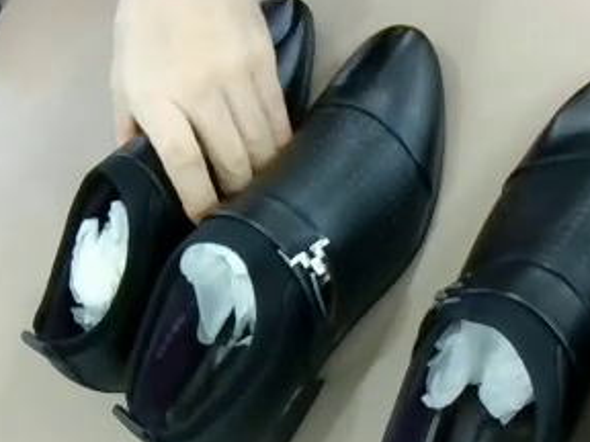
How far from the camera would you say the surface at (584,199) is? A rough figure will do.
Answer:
13in
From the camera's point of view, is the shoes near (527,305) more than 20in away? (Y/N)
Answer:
N
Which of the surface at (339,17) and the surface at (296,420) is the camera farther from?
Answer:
The surface at (339,17)
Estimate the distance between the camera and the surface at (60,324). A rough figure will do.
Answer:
16in
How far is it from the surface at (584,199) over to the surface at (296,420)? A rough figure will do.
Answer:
7in
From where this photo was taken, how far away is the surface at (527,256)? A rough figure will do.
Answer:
12in
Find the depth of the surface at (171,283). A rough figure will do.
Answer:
14in
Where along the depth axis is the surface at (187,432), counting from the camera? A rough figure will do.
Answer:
13in
